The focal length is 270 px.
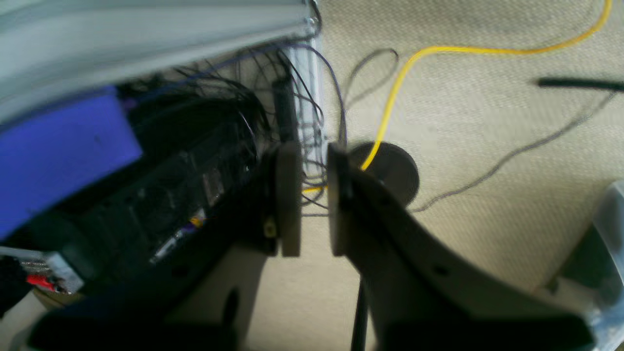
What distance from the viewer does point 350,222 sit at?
0.090 meters

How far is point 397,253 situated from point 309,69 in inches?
22.61

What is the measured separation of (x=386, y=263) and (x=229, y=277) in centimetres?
4.0

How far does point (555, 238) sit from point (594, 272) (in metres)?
0.099

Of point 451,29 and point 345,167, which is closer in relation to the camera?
point 345,167

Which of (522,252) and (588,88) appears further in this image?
(522,252)

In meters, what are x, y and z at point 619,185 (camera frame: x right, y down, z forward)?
(0.661, 0.022, 0.562)

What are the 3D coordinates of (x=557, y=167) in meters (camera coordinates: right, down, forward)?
(0.548, -0.019, 0.591)

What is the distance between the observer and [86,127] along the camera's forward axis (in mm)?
146

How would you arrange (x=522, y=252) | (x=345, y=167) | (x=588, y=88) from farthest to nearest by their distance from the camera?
(x=522, y=252)
(x=588, y=88)
(x=345, y=167)

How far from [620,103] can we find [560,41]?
179 millimetres

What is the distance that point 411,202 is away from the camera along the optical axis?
0.714 meters

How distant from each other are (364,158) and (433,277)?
65.3 cm

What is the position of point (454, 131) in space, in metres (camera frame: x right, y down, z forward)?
(0.324, -0.102, 0.611)

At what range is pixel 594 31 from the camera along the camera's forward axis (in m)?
0.462

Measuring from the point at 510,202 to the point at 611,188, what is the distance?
0.192m

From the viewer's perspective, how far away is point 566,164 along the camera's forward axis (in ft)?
1.909

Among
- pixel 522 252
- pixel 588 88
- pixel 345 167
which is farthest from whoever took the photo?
pixel 522 252

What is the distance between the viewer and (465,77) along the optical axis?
54.9 centimetres

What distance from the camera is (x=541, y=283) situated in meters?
0.769

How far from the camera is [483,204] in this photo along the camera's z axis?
684 millimetres

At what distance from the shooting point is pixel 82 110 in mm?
142
